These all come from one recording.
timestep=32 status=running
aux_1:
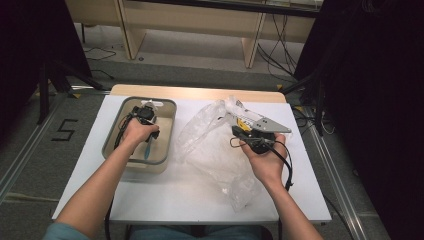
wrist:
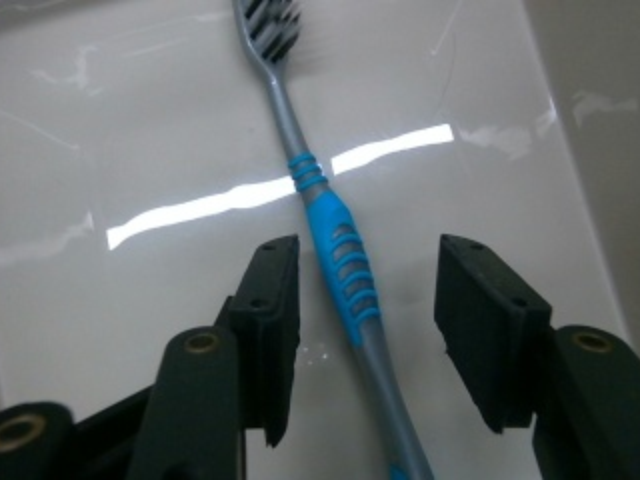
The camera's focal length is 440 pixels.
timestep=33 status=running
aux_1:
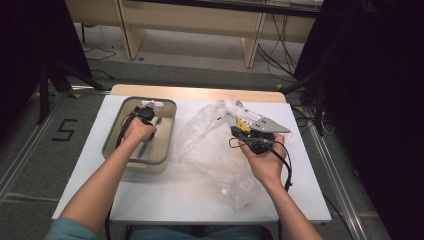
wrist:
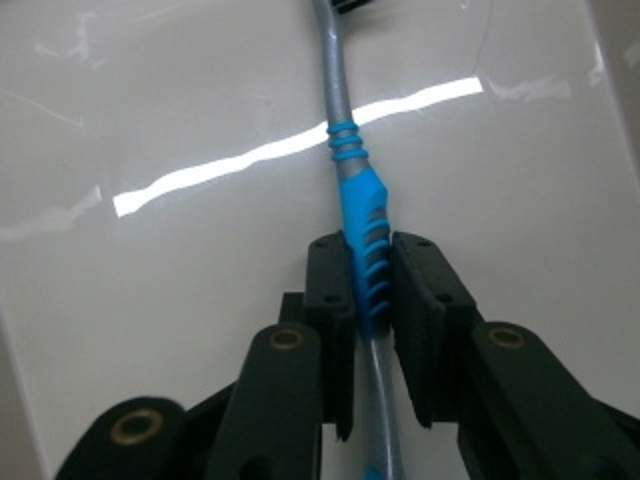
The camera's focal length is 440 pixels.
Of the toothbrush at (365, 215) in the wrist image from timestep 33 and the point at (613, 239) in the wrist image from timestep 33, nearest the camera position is the toothbrush at (365, 215) in the wrist image from timestep 33.
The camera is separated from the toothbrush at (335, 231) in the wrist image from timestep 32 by 10 cm.
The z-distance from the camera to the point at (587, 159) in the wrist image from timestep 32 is 12 cm.
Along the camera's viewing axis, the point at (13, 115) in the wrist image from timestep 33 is 12 cm out.
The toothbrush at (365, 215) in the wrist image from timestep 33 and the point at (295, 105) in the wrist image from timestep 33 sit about 4 cm from each other.
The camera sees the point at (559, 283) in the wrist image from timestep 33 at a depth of 11 cm.
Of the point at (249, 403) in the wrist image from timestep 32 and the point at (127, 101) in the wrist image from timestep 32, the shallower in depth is the point at (249, 403) in the wrist image from timestep 32.
